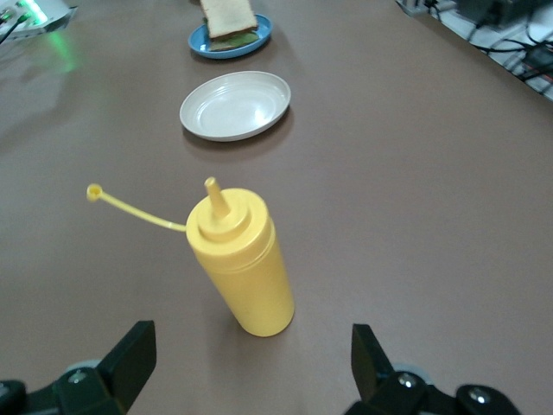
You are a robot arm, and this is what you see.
Is the spot at column 368, row 360 less than 30 centimeters out from the lens? Reply YES or NO.
YES
For this image, determine the depth of the bottle near column 239, row 270. Reply in plain English.
That's 24 centimeters.
How far is the spot at column 92, row 388 from where the picture was taken? Reply in plain English.
It's 10 centimeters away.
which of the spot at column 314, row 313 and the spot at column 219, row 48 does the camera see from farther away
Reply in plain English.
the spot at column 219, row 48
From the camera, how far is the spot at column 439, row 337? Reply in plain English.
The depth is 32 centimeters.
How far does the bottle near column 239, row 270 sit from the spot at column 321, row 331? Reply in plain English.
15 centimeters or so.
does the spot at column 321, row 331 exceed 20 centimeters in distance from the camera
Reply YES or NO.
YES
How far would I have to move to get from the spot at column 219, row 48 to the spot at column 439, row 337 in a straight line? Reply in plain English.
Looks like 71 centimeters.
